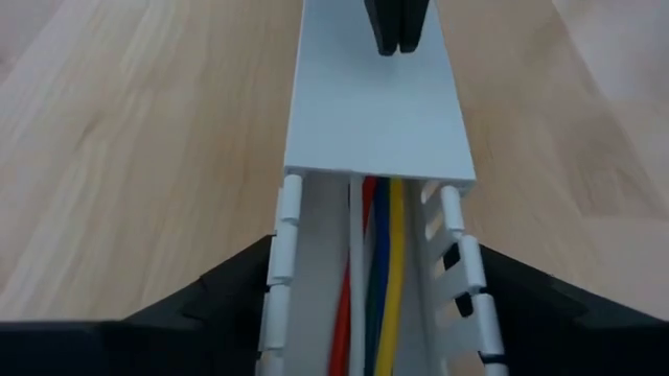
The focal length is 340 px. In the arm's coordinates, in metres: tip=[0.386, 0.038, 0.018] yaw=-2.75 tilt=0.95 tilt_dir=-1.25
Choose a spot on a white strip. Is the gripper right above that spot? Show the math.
White strip: pixel (356, 247)
Going straight down, the gripper lands at: (362, 263)
Gap right in the image: about -0.002 m
Gap up in the image: about 0.005 m
Image right, in the arm's axes = (cos(yaw), sin(yaw)) = (cos(-2.75), sin(-2.75)) = (-0.924, -0.382)
Image up, in the arm's axes = (-sin(yaw), cos(yaw)) = (0.382, -0.924)
Move = gap right * image right + gap up * image up = -0.002 * (-0.924, -0.382) + 0.005 * (0.382, -0.924) = (0.004, -0.004) m
New position = tip + move = (0.386, 0.038) + (0.004, -0.004) = (0.390, 0.034) m
Length of the move = sqrt(0.004^2 + (-0.004)^2) = 0.006 m
Lined up (within 0.02 m)? 0.006 < 0.02, so yes
